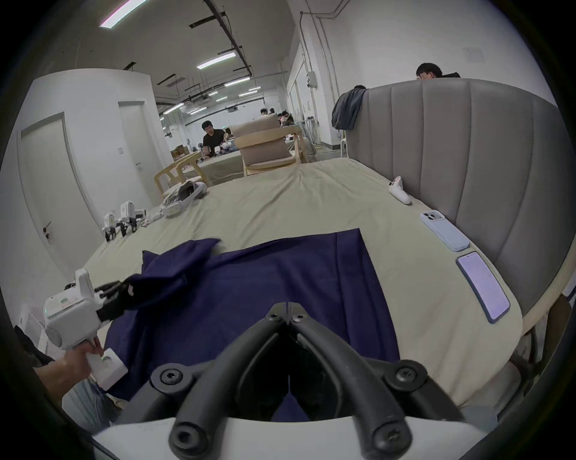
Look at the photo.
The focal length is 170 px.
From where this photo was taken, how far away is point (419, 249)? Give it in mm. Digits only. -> 298
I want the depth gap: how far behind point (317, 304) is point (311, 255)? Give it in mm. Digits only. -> 89
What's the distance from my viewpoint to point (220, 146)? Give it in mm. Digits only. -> 2635
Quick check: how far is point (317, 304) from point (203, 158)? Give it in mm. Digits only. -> 3284
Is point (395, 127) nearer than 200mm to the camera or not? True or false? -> False
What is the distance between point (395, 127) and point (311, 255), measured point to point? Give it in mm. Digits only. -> 519
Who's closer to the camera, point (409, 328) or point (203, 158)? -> point (409, 328)
